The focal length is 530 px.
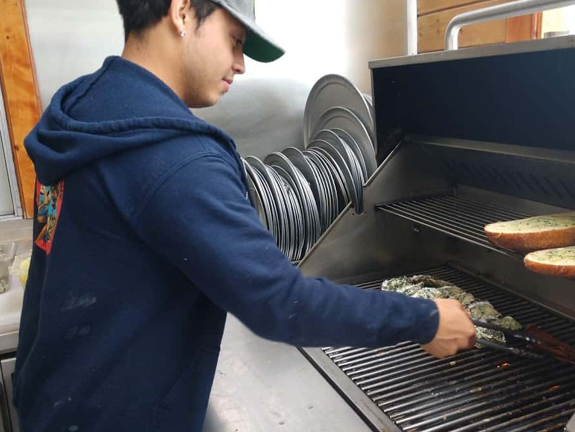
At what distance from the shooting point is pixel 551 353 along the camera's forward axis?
1.03 meters

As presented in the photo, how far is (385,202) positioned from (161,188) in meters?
0.85

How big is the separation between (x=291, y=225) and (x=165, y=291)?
2.89 ft

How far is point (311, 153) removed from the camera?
1.84m

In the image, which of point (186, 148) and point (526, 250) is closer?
point (186, 148)

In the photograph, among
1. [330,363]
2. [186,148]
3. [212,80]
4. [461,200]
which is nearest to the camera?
[186,148]

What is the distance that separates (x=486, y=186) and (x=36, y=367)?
111 cm

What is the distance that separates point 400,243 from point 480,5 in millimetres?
1316

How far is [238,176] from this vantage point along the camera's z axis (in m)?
0.82

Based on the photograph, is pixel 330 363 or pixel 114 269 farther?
pixel 330 363

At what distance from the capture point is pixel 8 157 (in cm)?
205

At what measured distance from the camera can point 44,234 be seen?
0.95m

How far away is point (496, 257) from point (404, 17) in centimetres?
150

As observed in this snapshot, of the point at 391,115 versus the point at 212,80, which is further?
the point at 391,115

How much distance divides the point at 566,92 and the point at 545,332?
1.64 ft

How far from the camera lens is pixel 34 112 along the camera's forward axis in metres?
2.01

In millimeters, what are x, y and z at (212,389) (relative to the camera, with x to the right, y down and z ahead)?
(-143, 333, 1041)

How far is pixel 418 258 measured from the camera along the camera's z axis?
1.52 meters

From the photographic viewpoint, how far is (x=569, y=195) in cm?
116

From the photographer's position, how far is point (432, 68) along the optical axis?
1.32 meters

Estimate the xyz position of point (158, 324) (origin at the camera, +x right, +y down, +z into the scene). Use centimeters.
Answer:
(-20, 17, 83)

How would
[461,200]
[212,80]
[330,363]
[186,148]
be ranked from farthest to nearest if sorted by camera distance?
1. [461,200]
2. [330,363]
3. [212,80]
4. [186,148]

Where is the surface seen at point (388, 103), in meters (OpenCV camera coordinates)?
(0.28, -0.31, 1.43)
